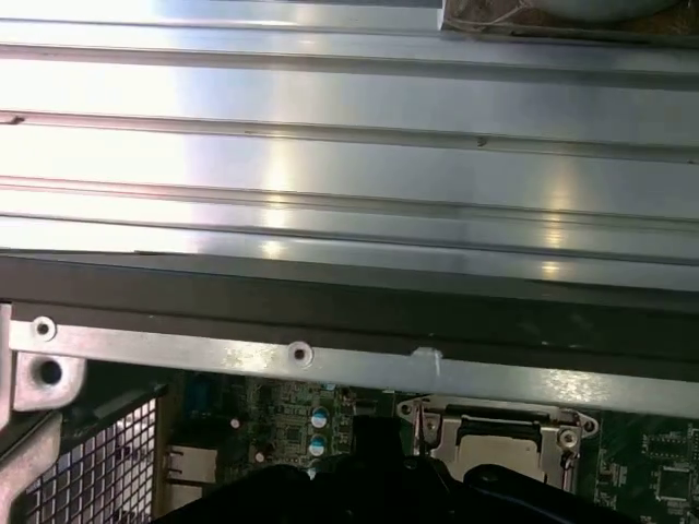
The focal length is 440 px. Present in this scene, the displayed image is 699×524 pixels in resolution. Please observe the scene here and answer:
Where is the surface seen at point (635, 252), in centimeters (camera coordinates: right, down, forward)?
(16.3, -0.8, 24.2)

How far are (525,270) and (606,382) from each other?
0.590 ft

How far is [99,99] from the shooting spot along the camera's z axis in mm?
253

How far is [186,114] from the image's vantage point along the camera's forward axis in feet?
0.82

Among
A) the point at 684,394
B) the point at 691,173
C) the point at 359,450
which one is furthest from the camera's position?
the point at 691,173

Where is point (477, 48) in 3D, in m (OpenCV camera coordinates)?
(0.073, -0.123, 0.241)

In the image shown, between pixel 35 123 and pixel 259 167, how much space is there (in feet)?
0.45

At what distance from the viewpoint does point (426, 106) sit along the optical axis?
24.4 centimetres

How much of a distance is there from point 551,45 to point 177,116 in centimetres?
21.6

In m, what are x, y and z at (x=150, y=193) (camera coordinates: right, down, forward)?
(-0.116, -0.043, 0.255)

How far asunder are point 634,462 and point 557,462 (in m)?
0.04

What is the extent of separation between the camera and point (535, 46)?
0.785ft

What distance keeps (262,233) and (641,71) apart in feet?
0.75

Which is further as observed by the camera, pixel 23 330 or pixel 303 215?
pixel 303 215

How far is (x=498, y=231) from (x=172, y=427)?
0.662ft

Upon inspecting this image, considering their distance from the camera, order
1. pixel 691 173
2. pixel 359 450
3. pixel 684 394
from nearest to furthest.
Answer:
pixel 684 394
pixel 359 450
pixel 691 173

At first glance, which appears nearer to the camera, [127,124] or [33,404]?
[33,404]

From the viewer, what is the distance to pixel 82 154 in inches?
10.06

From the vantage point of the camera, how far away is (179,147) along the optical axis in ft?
0.83

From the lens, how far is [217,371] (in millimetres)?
81

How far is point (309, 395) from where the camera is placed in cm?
23.1

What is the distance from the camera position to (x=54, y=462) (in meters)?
0.10

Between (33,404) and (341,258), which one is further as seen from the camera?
(341,258)
